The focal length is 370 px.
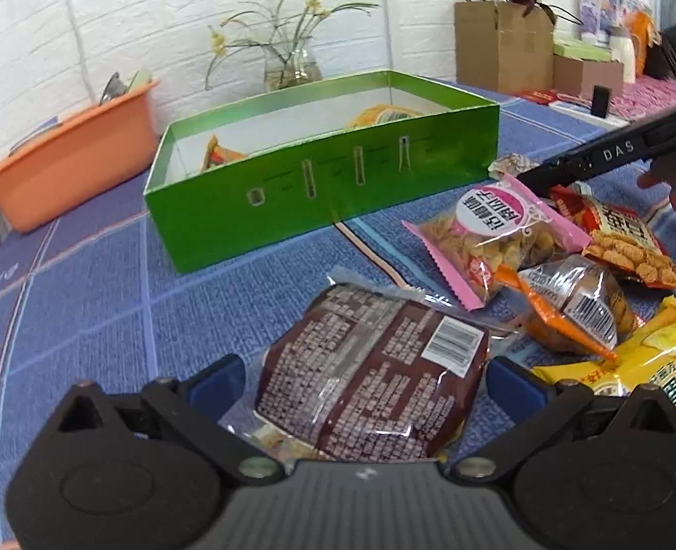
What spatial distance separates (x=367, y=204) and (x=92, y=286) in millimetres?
244

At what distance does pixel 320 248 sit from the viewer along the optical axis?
258 mm

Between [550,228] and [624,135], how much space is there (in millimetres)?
82

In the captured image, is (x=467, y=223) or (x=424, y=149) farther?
(x=424, y=149)

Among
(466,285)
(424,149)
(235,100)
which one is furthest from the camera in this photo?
(235,100)

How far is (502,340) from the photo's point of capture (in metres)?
0.17

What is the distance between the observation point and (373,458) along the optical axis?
0.10 meters

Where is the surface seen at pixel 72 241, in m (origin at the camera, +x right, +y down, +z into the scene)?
(-0.312, -0.037, 0.352)

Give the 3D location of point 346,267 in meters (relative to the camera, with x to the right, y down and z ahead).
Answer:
(0.005, -0.005, 0.237)

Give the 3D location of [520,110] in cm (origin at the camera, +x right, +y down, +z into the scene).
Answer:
(26.2, -24.1, 45.7)

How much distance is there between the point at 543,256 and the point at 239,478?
175 mm

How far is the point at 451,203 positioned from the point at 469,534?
0.867 ft

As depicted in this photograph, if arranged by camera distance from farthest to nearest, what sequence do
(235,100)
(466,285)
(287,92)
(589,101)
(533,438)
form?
(589,101)
(235,100)
(287,92)
(466,285)
(533,438)

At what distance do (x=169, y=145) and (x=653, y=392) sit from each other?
0.41m

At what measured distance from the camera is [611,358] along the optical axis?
12.0 cm

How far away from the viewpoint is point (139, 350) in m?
0.21

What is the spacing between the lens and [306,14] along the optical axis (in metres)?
0.57

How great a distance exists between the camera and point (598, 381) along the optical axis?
112 mm

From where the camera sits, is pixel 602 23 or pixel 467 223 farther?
pixel 602 23

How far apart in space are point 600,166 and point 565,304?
0.383 ft

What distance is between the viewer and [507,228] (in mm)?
180

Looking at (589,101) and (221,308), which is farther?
(589,101)

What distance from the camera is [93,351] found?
0.691 feet
